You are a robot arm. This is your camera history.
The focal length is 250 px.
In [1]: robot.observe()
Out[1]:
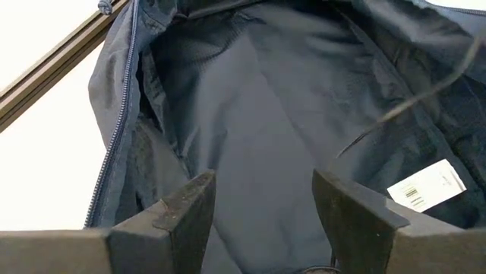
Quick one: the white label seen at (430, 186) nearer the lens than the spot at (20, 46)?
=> yes
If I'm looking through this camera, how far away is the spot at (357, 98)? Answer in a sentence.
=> It's about 26.4 centimeters away.
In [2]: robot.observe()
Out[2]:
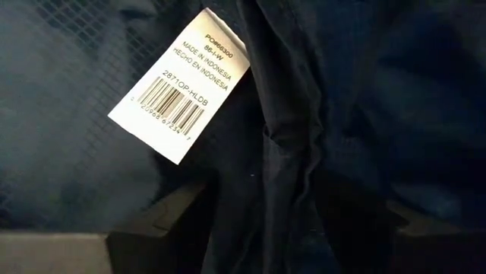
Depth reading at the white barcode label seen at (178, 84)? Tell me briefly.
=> About 9.4 centimeters from the camera.
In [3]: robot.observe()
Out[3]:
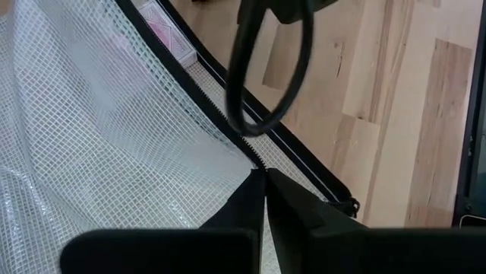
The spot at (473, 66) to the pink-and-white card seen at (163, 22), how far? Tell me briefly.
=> About 34.3 centimeters apart.
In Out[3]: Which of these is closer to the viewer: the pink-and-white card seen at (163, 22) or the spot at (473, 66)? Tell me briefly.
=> Closer: the pink-and-white card seen at (163, 22)
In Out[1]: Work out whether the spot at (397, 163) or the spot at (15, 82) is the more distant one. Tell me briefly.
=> Probably the spot at (15, 82).
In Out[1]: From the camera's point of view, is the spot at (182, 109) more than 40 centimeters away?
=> no
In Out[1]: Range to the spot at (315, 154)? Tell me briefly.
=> 24.1 centimeters.
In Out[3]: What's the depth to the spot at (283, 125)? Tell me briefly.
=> Roughly 24.3 centimeters from the viewpoint.
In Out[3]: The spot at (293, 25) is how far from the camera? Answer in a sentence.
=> The camera is 25.9 centimeters from the spot at (293, 25).
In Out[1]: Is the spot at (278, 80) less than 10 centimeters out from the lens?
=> no
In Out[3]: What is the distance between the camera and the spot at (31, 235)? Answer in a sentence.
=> I'd estimate 20.5 centimeters.
